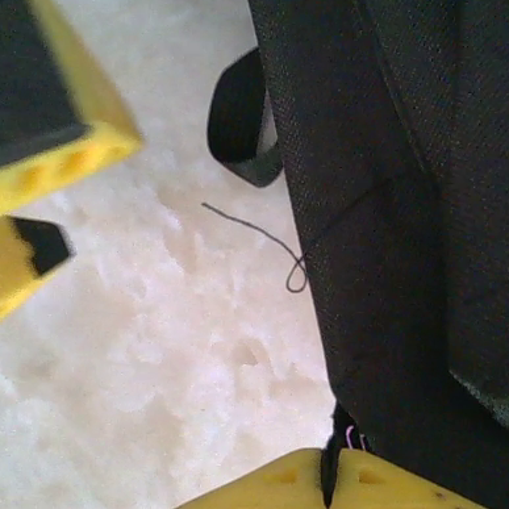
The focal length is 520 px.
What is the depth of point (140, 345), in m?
0.259
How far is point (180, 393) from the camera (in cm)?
25.1
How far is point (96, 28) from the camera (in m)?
0.294
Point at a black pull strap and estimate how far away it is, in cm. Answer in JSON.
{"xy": [237, 112], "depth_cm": 25.2}
